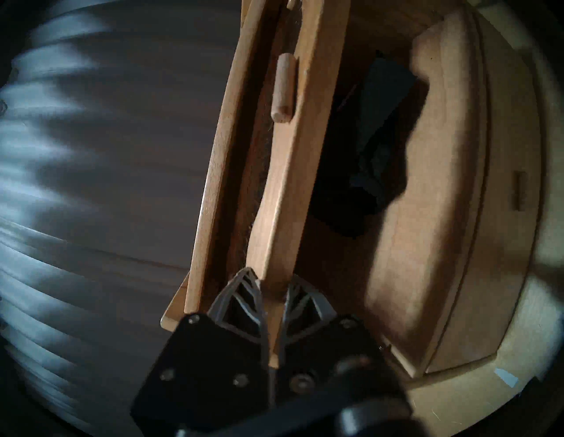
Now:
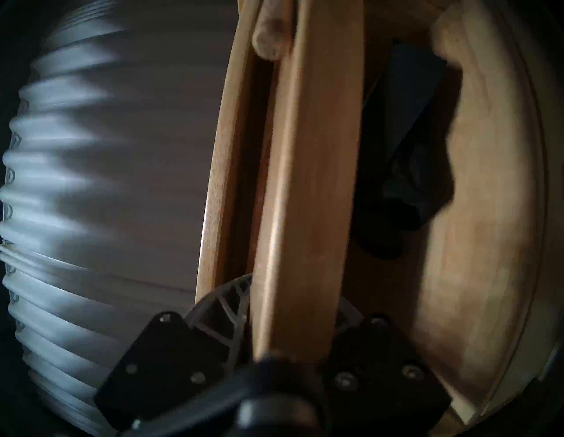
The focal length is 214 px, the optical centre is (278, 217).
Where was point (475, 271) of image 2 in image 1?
[415, 253]
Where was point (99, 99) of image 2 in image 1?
[90, 69]
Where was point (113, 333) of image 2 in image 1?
[92, 306]
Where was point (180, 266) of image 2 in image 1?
[161, 242]
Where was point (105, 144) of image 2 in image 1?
[93, 116]
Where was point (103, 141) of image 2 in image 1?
[92, 112]
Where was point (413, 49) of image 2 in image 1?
[388, 62]
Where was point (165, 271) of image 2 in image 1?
[146, 246]
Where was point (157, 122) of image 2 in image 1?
[146, 97]
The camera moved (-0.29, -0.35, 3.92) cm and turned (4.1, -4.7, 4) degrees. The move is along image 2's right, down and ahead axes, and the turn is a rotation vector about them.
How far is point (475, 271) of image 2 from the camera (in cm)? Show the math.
In image 1: (415, 253)
Lens distortion: too large to triangulate
Depth by eye: about 14.2 cm
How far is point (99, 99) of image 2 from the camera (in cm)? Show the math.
In image 1: (90, 69)
Lens distortion: too large to triangulate
Depth by eye: about 90.6 cm
